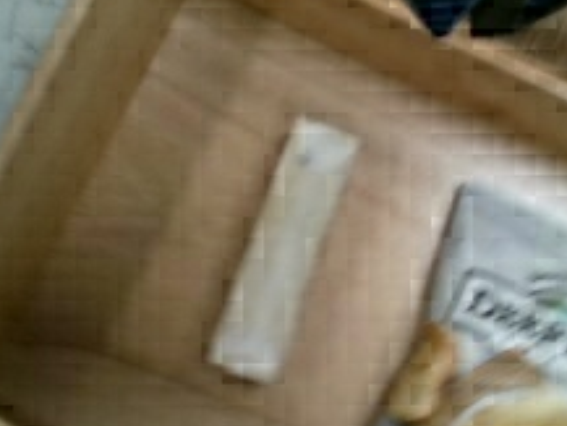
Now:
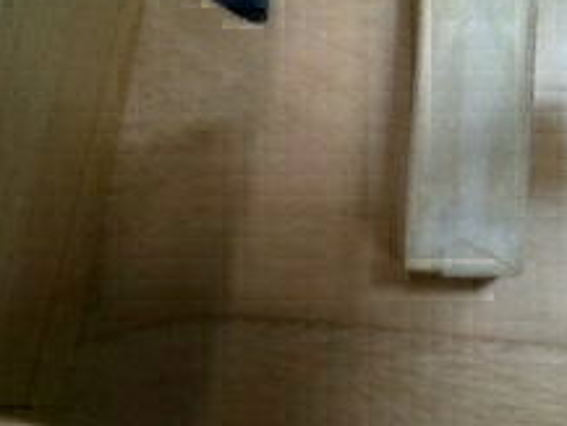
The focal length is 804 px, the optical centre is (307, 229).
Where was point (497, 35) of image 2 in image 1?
[302, 242]
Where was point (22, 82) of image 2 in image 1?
[11, 203]
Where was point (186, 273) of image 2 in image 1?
[86, 317]
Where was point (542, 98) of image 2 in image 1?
[334, 276]
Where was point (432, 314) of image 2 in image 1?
[226, 390]
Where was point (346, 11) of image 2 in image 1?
[234, 184]
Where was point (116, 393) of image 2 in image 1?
[19, 378]
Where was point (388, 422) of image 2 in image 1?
out of view
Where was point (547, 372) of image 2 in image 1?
out of view
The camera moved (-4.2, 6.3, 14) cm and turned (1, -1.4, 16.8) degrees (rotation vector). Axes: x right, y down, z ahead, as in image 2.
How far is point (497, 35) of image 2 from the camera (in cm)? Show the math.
Match in image 1: (302, 242)
Lens distortion: small
With the camera's turn undone = (302, 242) rotated by (-1, 1.4, -16.8) degrees = (327, 254)
Parallax in y = 254 - 35 = 219 px
Pixels from centre = 254 - 229 = 25 px
Depth = (focal length * move down - pixels from centre * move ahead) / parallax = (804 * 6.3 - 25 * 14) / 219 = (5065.2 - 350) / 219 = 4715.2 / 219 = 21.5 cm
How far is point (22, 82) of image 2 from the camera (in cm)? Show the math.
Match in image 1: (11, 203)
Lens distortion: small
With the camera's turn undone = (11, 203) rotated by (-1, 1.4, -16.8) degrees = (40, 300)
Parallax in y = 300 - 82 = 218 px
Pixels from centre = 300 - 229 = 71 px
Depth = (focal length * move down - pixels from centre * move ahead) / parallax = (804 * 6.3 - 71 * 14) / 218 = (5065.2 - 994) / 218 = 4071.2 / 218 = 18.7 cm
